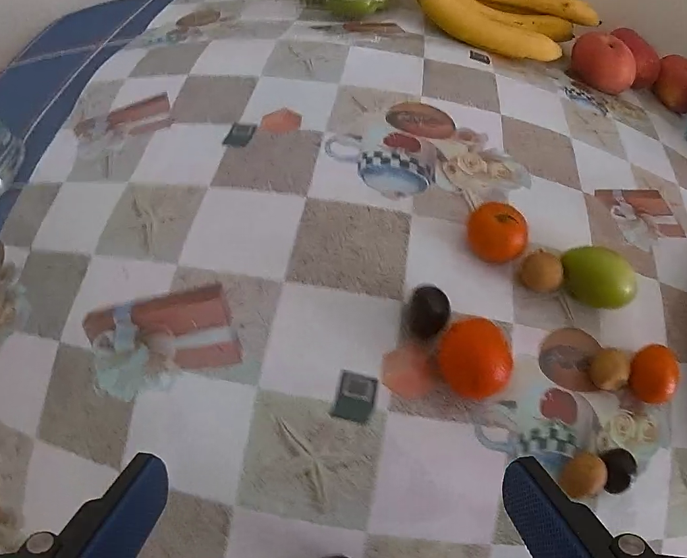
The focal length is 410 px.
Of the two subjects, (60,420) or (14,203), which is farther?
(14,203)

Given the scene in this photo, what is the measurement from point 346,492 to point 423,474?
39 mm

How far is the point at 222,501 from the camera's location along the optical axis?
17.1 cm

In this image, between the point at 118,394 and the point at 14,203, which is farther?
the point at 14,203

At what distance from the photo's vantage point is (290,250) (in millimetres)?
235

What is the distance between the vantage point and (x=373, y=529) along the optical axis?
0.550ft

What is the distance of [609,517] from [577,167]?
257mm

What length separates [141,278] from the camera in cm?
22.5

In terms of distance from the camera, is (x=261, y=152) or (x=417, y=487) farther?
(x=261, y=152)

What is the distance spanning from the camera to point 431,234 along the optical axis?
245mm

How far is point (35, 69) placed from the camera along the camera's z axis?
0.361 metres

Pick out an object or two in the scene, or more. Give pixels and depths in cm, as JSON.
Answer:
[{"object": "green mango", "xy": [599, 277], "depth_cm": 20.4}]

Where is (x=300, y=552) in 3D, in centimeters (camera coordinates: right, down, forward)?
(-2.0, 13.0, 16.1)

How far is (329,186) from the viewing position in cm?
25.9

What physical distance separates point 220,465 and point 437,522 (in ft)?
0.369

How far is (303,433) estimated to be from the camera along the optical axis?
0.188 meters

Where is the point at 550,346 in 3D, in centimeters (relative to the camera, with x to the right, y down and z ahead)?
(12.2, 3.6, 21.5)

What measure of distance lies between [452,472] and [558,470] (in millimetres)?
64
